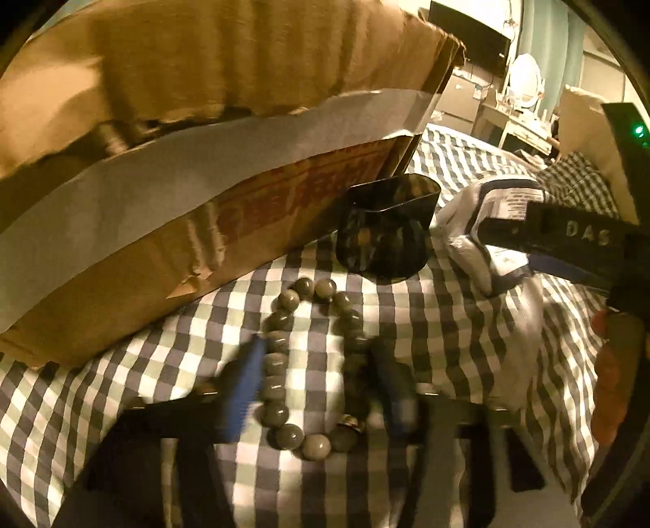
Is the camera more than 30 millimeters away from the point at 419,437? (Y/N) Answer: Y
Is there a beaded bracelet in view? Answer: Yes, there is.
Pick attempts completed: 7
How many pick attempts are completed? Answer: 7 pick attempts
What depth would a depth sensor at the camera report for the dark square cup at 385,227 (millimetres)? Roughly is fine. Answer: 143
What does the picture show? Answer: A gripper reaches toward a loop of dark beads on a checked cloth, with a cardboard box and a dark cup nearby.
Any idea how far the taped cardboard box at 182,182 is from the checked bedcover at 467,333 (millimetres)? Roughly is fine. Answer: 162
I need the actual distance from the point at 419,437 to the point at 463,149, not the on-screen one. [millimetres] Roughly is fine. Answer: 354
